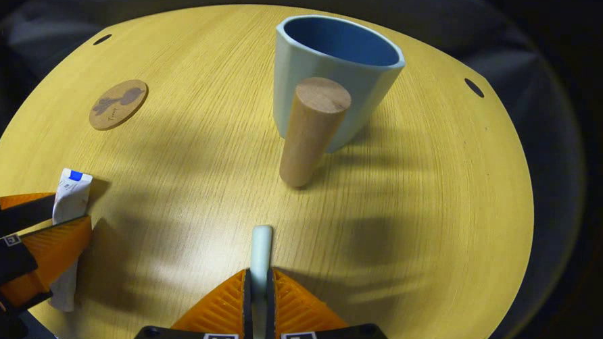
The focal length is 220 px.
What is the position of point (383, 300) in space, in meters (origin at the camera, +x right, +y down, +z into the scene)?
(0.074, 0.116, 0.138)

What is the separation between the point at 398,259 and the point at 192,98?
10.22 inches

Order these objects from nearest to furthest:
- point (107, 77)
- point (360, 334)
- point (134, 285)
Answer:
point (360, 334) → point (134, 285) → point (107, 77)

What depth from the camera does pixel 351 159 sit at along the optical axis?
188mm

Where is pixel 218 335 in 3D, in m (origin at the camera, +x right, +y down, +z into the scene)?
(-0.028, 0.072, 0.055)

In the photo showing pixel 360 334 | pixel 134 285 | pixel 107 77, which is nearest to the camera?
pixel 360 334

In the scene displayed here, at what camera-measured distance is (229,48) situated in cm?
24.2

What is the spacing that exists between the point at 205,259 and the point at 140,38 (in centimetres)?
44.9

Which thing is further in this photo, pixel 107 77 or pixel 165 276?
pixel 107 77

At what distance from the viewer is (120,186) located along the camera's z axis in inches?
5.58

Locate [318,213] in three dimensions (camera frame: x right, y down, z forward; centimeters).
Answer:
(1.4, 3.8, 16.2)

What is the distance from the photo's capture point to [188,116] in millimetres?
182

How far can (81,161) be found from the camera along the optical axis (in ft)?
0.470

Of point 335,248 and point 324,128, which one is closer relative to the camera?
point 324,128

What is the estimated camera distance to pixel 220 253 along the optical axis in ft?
0.447

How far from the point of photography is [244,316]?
7.6cm

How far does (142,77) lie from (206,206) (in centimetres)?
21.9

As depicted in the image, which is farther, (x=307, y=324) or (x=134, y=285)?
(x=134, y=285)

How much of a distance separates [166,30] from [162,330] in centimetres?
47.3

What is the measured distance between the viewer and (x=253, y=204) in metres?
0.156

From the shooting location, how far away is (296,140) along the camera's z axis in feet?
0.341

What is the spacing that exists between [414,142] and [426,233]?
105 mm

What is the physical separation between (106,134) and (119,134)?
0.071 ft
